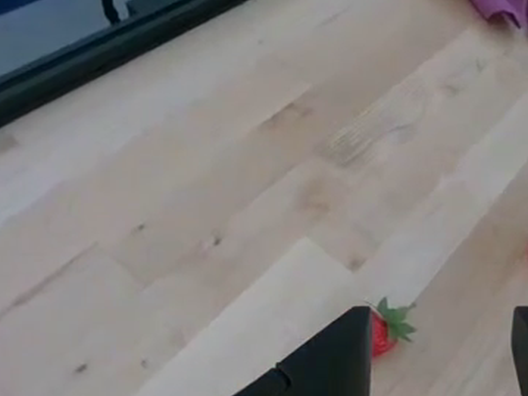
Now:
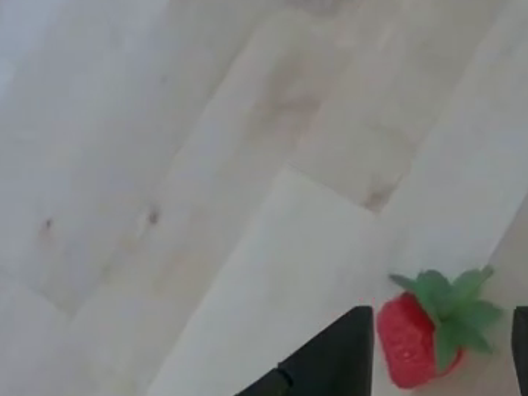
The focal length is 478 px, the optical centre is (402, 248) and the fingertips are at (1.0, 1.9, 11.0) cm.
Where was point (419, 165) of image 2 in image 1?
[380, 253]
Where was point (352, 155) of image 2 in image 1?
[344, 239]
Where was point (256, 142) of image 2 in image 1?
[289, 219]
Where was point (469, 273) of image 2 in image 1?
[401, 307]
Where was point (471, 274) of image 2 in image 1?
[402, 308]
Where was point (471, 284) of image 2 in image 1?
[402, 312]
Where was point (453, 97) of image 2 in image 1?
[402, 224]
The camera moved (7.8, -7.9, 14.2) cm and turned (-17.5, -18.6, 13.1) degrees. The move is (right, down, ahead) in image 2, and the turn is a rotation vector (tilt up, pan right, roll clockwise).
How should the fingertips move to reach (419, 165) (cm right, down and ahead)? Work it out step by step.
Match in image 1: (380, 253)
Lens distortion: small
With the camera's turn undone = (380, 253) rotated by (17.5, 18.6, -13.1) degrees = (525, 86)
Shift in x = 525 - 419 = 106 px
Pixels from centre = 525 - 402 = 123 px
Depth = (focal length · move right - pixels from centre · move ahead) / shift = (478 · 7.8 - 123 · 14.2) / 106 = (3728.4 - 1746.6) / 106 = 1981.8 / 106 = 18.7 cm
Right of the camera = (x - centre x) · depth / focal length = (419 - 402) · 18.7 / 478 = 0.7 cm
Down from the camera = (y - centre y) · depth / focal length = (165 - 248) · 18.7 / 478 = -3.2 cm
Offset = (right, down, depth) - fingertips = (0.7, -3.2, 18.7) - (1.0, 1.9, 11.0) = (-0.3, -5.1, 7.7) cm
Would closing now pinch that exact spot? no
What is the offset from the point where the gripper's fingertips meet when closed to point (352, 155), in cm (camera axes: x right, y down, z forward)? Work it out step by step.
Match in image 1: (344, 239)
Lens distortion: small
With the camera's turn undone = (344, 239) rotated by (17.5, 18.6, -13.1) degrees = (483, 82)
Shift in x = 483 - 352 = 131 px
Pixels from centre = 483 - 402 = 81 px
Depth = (focal length · move right - pixels from centre · move ahead) / shift = (478 · 7.8 - 81 · 14.2) / 131 = (3728.4 - 1150.2) / 131 = 2578.2 / 131 = 19.7 cm
Right of the camera = (x - centre x) · depth / focal length = (352 - 402) · 19.7 / 478 = -2.1 cm
Down from the camera = (y - centre y) · depth / focal length = (155 - 248) · 19.7 / 478 = -3.8 cm
Offset = (right, down, depth) - fingertips = (-2.1, -3.8, 19.7) - (1.0, 1.9, 11.0) = (-3.1, -5.7, 8.7) cm
Would closing now pinch that exact spot? no
